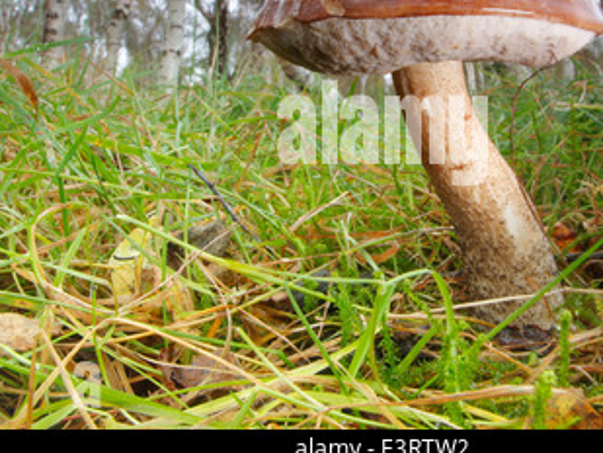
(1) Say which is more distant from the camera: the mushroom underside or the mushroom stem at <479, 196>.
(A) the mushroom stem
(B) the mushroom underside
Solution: A
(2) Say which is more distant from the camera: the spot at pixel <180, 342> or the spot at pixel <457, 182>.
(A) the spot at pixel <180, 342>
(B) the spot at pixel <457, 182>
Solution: B
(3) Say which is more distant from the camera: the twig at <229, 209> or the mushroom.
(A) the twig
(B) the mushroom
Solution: A
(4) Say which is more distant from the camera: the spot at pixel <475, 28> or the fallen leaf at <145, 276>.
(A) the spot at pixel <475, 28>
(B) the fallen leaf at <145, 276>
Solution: B
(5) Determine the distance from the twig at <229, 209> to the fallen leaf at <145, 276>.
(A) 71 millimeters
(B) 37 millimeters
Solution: B
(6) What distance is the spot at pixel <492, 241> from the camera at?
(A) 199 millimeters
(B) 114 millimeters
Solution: A
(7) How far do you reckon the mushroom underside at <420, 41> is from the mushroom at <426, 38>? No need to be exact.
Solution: 2 millimeters
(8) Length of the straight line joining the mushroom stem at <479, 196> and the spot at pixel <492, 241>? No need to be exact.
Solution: 17 millimeters
